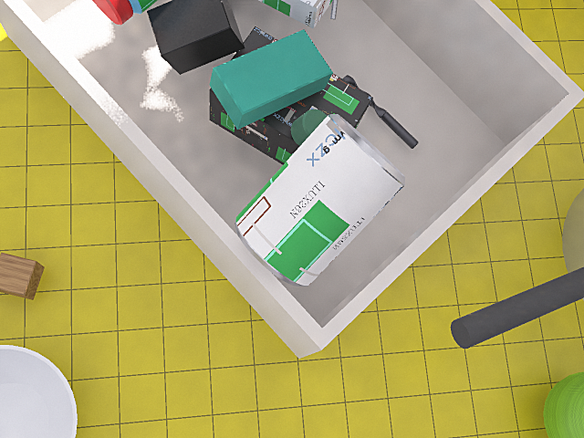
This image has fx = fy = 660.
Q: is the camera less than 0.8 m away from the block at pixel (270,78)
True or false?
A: True
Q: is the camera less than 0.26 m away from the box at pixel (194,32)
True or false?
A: False
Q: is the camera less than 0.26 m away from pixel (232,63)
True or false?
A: False
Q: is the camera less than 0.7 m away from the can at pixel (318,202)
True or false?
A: True
